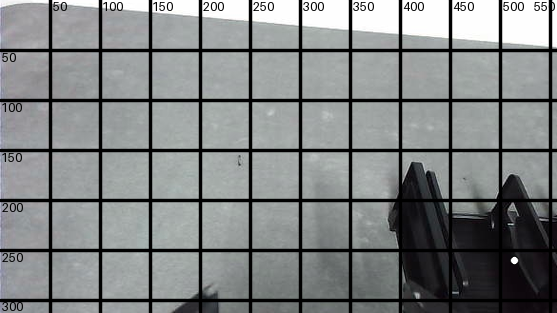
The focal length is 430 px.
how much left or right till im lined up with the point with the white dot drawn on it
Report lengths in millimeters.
Close to 169 mm right.
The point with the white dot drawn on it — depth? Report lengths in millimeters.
I'd estimate 364 mm.
